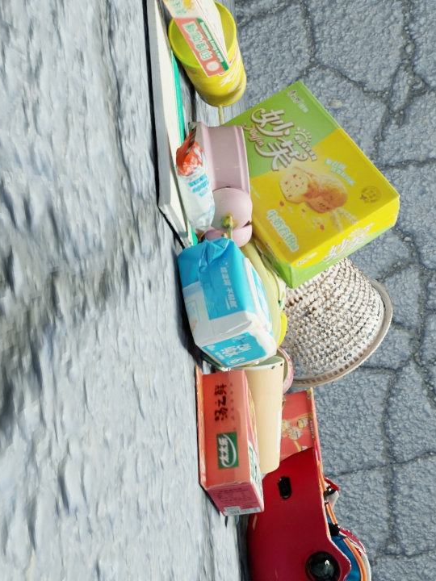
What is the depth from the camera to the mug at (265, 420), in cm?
82.7
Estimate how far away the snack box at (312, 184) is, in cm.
88.4
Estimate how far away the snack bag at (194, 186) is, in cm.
63.4
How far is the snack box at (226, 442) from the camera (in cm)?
70.6
